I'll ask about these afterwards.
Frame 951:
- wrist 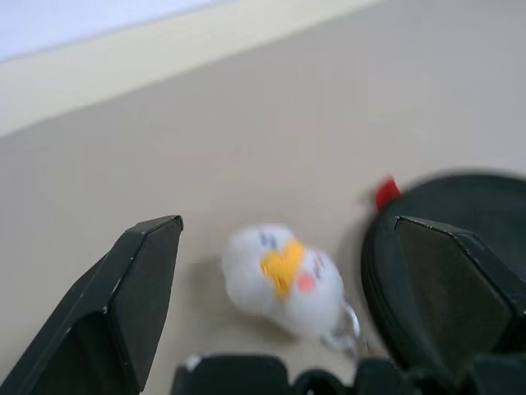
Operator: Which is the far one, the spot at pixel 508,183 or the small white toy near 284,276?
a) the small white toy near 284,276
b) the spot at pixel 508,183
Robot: b
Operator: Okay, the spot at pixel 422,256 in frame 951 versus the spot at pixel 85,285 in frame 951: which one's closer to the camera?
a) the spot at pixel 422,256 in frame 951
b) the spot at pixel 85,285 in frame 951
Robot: b
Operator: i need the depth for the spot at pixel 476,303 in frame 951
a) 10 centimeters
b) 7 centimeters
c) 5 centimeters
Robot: b
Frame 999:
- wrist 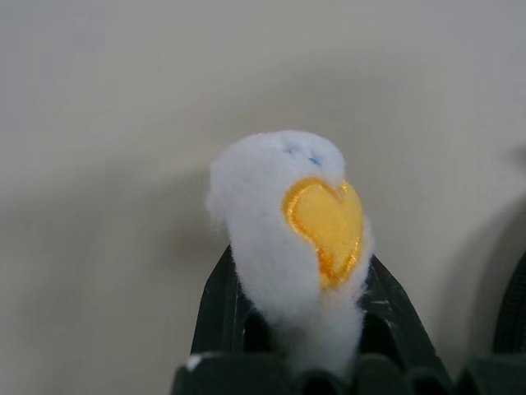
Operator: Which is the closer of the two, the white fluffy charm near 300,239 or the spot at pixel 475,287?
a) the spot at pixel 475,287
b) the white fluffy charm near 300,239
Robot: b
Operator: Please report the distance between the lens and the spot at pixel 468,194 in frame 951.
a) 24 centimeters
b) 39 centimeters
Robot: a
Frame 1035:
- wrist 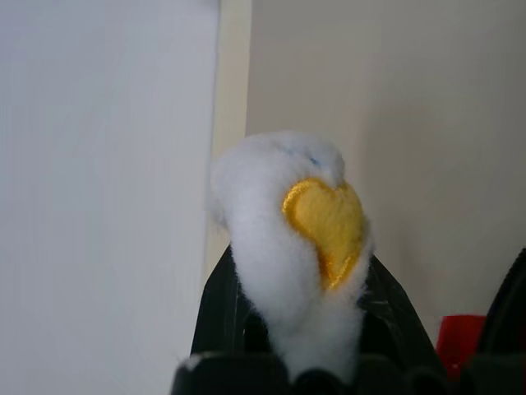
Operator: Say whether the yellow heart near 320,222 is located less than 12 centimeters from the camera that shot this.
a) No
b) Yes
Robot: b
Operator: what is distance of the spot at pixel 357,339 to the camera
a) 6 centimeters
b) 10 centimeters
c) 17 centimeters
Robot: a
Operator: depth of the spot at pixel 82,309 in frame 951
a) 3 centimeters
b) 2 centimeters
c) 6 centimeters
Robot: c
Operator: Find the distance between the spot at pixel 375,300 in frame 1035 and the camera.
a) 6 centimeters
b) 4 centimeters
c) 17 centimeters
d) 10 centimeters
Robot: a
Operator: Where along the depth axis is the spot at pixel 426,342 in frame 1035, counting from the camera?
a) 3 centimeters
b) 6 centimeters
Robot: b
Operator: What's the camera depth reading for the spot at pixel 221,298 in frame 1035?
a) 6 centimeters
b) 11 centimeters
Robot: a
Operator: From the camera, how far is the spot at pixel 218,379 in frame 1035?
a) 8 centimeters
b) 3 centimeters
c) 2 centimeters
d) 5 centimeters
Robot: d
